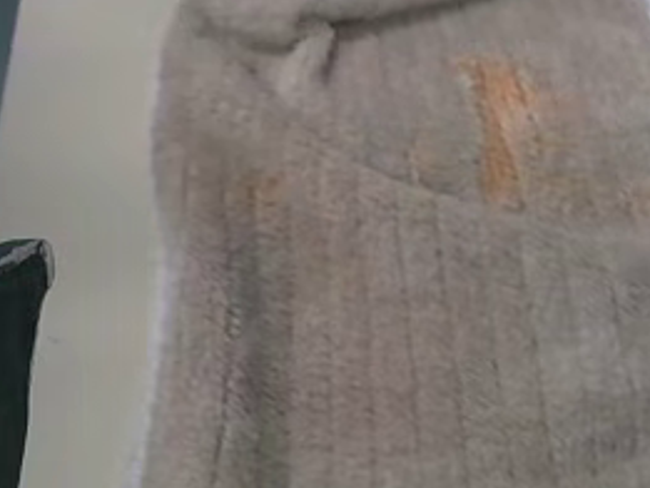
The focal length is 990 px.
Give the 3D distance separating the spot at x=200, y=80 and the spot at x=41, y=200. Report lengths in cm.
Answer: 7.2 centimetres
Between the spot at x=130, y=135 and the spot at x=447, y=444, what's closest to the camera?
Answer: the spot at x=447, y=444
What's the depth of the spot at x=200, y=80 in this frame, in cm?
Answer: 34.3 centimetres
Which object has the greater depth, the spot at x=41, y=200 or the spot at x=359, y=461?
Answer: the spot at x=41, y=200
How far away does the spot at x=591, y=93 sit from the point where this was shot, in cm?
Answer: 35.3 centimetres
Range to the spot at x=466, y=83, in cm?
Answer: 35.1 centimetres
